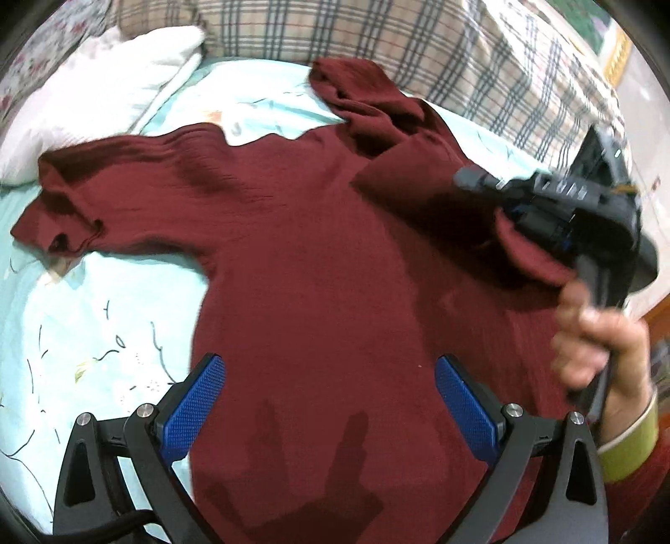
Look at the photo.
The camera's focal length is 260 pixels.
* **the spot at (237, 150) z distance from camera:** 241mm
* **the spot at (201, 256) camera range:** 196mm
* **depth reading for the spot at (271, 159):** 247mm
